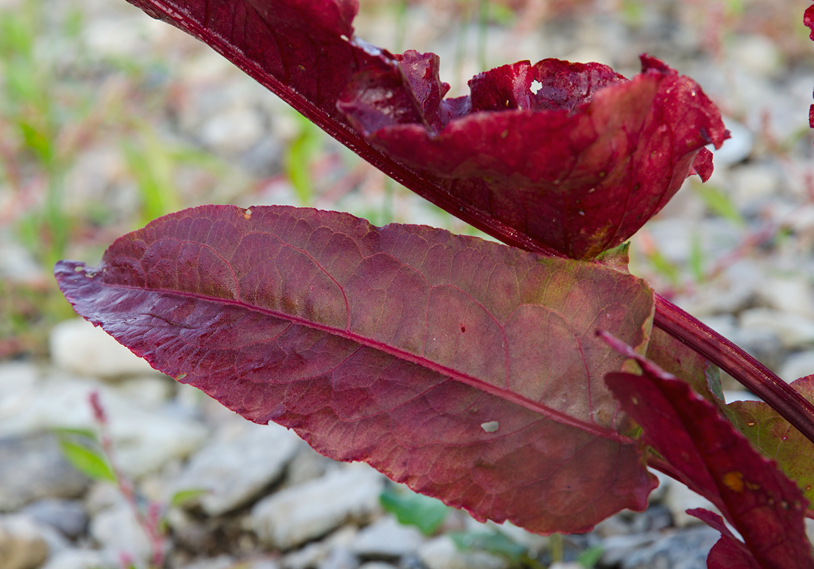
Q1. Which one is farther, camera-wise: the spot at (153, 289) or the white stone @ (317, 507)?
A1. white stone @ (317, 507)

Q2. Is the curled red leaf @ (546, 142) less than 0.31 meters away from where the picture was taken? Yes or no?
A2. yes

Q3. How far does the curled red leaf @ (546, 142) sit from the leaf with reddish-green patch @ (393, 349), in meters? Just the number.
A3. 0.047

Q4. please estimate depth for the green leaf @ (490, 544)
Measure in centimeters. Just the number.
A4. 28.4

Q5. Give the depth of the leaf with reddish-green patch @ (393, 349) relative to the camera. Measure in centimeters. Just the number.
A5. 18.9

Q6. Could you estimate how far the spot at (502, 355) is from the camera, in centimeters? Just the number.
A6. 18.8

